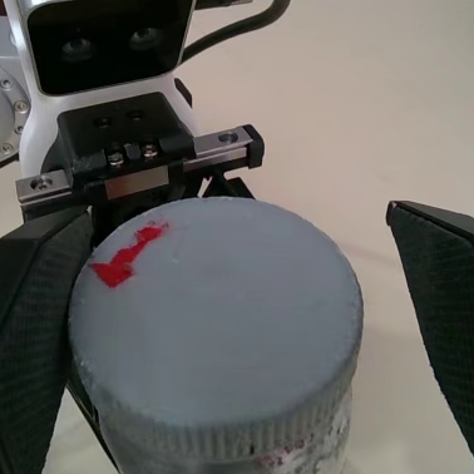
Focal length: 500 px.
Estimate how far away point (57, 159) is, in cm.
15.9
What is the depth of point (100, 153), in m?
0.14
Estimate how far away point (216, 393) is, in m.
0.07
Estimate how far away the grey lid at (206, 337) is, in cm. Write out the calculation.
Actual span ≈ 4.4 cm
Endpoints: (70, 337), (360, 337)
Apparent span = 360 - 70 = 290 px
Depth = focal length · actual span / apparent span = 500 · 4.4 / 290 = 7.6 cm
